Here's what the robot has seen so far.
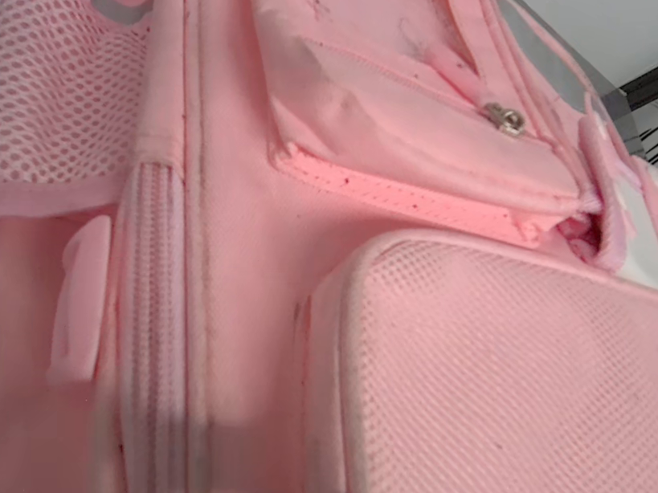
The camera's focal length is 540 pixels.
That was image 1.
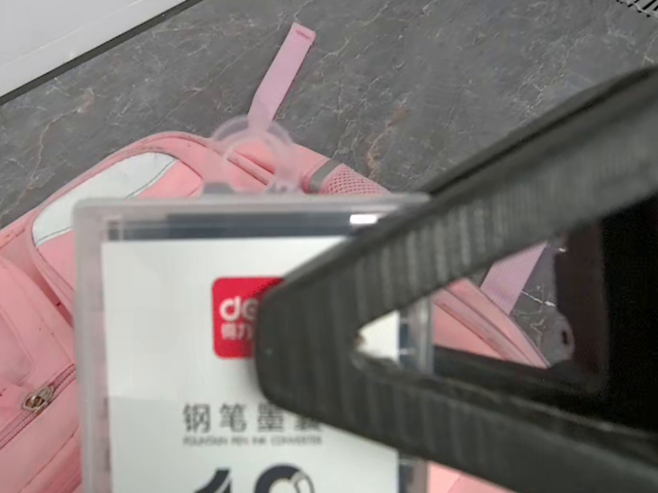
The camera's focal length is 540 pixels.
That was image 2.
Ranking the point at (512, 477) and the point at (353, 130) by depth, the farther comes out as the point at (353, 130).
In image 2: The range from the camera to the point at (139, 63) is 54.7 centimetres.
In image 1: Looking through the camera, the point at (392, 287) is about 12.6 centimetres away.
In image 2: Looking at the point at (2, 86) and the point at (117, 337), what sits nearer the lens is the point at (117, 337).
